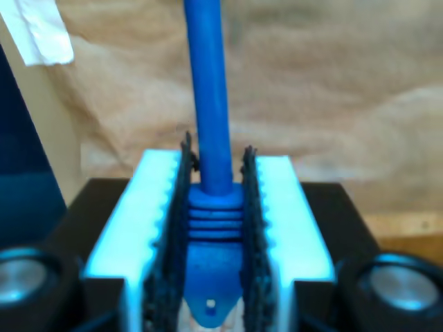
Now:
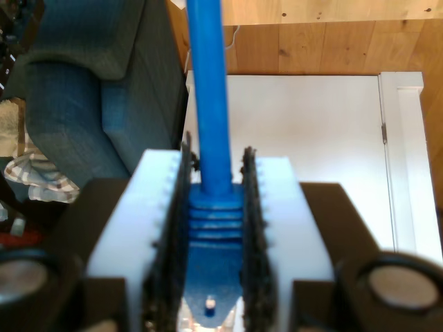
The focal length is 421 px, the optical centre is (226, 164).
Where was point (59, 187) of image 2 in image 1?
out of view
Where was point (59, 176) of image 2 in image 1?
out of view
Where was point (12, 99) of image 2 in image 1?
out of view
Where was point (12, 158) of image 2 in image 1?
out of view
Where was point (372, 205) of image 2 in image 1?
out of view
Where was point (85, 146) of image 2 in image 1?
out of view
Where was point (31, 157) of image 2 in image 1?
out of view
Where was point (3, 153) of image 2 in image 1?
out of view
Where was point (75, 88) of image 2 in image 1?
out of view
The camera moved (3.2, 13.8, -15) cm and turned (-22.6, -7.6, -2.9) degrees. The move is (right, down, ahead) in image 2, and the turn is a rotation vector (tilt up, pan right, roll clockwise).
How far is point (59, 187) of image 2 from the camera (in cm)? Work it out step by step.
Same point in image 1: out of view, so can't triangulate
Estimated depth ≈ 169.8 cm
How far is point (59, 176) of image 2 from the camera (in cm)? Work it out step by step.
Same point in image 1: out of view, so can't triangulate
Estimated depth ≈ 169.8 cm
